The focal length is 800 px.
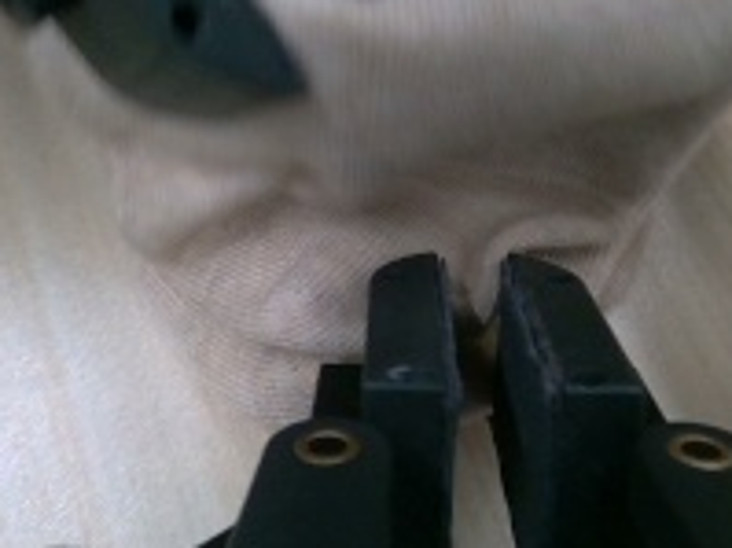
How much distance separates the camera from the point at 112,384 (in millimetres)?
117

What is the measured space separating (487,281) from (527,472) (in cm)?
2.5

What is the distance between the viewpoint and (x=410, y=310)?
80mm

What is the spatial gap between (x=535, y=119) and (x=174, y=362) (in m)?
0.07

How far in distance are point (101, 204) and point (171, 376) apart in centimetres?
3.1

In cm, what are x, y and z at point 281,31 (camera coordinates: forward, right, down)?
(6.2, -0.6, -1.9)

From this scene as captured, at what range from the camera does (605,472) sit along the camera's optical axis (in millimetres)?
69

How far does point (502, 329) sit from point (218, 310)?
0.03 meters

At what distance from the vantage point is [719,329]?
120 mm

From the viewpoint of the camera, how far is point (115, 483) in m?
0.11

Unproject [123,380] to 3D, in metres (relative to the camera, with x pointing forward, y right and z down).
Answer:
(0.117, -0.035, 0.015)

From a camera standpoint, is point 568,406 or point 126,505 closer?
point 568,406

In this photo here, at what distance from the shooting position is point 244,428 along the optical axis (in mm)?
113

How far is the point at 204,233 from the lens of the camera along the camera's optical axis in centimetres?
9.9

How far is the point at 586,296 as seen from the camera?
8.2 centimetres

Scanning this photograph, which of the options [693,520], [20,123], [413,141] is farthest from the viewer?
[20,123]

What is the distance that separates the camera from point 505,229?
8.9 cm

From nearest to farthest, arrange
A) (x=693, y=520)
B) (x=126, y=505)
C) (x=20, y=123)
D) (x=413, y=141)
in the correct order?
(x=693, y=520), (x=413, y=141), (x=126, y=505), (x=20, y=123)

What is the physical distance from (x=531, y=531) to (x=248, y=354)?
0.158ft

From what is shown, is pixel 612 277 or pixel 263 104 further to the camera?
pixel 612 277

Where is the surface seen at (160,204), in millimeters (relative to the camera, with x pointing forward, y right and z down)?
(96, -24, -8)

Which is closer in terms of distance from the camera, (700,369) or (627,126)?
(627,126)
